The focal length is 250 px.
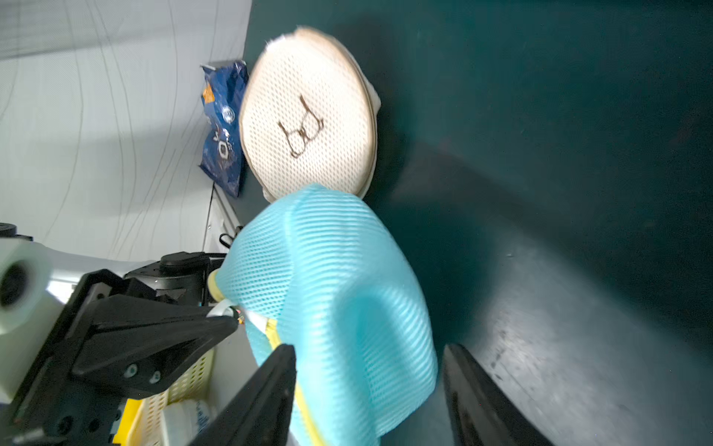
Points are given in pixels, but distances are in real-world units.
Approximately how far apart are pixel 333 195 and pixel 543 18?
0.154 meters

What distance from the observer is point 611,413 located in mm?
120

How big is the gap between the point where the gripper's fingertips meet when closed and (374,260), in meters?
0.050

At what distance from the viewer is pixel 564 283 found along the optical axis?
0.439 feet

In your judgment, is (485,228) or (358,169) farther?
(358,169)

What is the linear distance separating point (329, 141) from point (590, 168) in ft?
0.551

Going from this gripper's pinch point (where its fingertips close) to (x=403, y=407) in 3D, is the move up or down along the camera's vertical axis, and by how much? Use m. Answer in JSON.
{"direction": "down", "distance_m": 0.046}

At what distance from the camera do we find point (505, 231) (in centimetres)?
15.5

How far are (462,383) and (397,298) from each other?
5.8 centimetres

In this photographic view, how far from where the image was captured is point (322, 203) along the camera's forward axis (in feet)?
0.489

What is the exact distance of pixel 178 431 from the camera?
0.509 metres

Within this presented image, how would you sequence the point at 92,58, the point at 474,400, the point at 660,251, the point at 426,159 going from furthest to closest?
the point at 92,58 > the point at 426,159 > the point at 660,251 > the point at 474,400

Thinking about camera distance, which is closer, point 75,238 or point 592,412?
point 592,412

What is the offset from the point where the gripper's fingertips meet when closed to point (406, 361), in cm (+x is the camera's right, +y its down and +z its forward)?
(2.1, 2.2, 4.1)

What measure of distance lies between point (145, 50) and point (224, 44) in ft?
0.427

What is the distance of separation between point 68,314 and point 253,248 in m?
0.104

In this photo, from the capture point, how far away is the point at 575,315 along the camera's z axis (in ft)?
0.428

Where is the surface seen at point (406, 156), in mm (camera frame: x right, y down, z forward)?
(34, -46, 207)

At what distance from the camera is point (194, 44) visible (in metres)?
0.472

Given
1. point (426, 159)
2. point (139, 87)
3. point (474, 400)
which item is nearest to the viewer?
point (474, 400)

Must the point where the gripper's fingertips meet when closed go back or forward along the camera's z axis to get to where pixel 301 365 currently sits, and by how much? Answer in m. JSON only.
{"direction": "forward", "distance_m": 0.028}

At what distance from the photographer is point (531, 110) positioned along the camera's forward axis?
0.479ft

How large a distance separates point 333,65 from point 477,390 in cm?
20.8

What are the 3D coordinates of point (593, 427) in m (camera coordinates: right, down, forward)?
(0.113, 0.098, 0.124)

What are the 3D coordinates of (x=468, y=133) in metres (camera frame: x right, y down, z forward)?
(0.070, -0.053, 0.171)

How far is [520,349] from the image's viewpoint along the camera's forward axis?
147 mm
